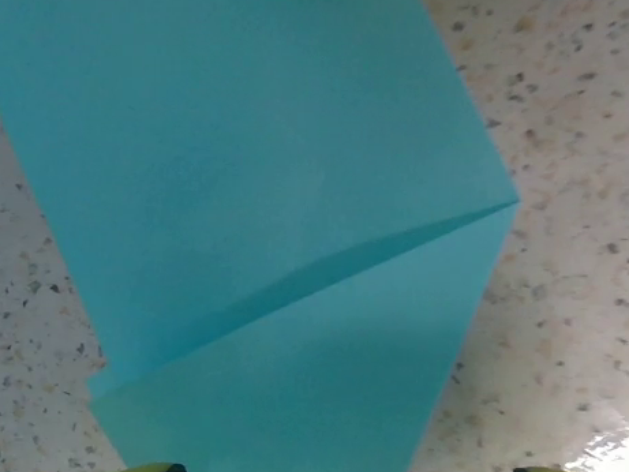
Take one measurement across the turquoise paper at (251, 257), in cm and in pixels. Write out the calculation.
Actual size ≈ 10.5 cm
Opposite edges: (90, 313), (504, 172)
Size in pixels = √((504 - 90)² + (313 - 172)²) = 437 px
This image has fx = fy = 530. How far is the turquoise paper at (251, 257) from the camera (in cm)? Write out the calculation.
Depth = focal length · actual size / size in pixels = 530 · 10.5 / 437 = 12.7 cm
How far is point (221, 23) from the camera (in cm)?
12.1
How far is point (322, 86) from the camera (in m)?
0.120
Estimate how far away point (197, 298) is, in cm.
12.8
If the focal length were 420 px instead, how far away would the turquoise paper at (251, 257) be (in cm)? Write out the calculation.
Depth = focal length · actual size / size in pixels = 420 · 10.5 / 437 = 10.1 cm
